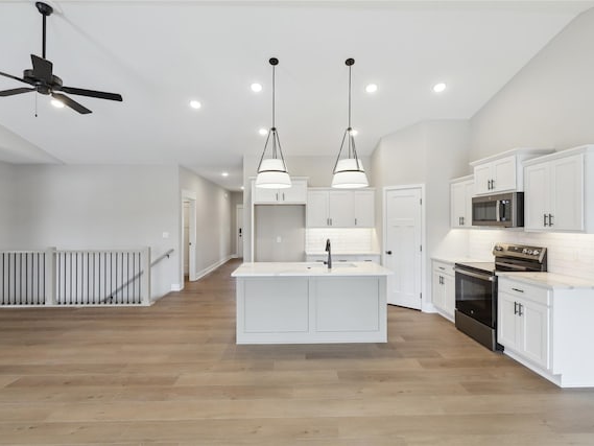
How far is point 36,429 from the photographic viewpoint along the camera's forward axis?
2175 mm

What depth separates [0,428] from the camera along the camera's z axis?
2186 millimetres

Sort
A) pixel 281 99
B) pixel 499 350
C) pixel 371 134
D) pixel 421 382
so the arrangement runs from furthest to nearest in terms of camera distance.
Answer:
1. pixel 371 134
2. pixel 281 99
3. pixel 499 350
4. pixel 421 382

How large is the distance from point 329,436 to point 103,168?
6.80 metres

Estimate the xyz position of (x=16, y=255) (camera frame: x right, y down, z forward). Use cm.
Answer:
(-555, 64, 602)

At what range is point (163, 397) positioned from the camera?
2559 millimetres

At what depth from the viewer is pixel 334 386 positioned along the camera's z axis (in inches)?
107

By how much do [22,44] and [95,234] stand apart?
411 centimetres

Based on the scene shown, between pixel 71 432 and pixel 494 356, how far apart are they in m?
3.89

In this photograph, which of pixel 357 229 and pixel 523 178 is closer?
pixel 523 178

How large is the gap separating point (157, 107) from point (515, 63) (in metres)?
4.89

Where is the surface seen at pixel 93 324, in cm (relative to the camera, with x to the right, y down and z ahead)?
(-294, 146, 439)

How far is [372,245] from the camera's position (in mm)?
6022

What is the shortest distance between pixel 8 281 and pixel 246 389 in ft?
21.4

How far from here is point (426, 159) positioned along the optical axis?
4929 mm

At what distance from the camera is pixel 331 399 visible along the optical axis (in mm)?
2522

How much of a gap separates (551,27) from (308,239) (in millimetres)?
4467

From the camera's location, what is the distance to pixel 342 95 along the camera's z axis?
14.2 feet

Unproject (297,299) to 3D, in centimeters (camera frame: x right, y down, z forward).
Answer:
(0, 91, 366)

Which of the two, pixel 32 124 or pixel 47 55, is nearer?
pixel 47 55

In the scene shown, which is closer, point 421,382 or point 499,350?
point 421,382

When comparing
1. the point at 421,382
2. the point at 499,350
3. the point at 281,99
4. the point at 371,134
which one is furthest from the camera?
the point at 371,134

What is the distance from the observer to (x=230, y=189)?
37.1ft
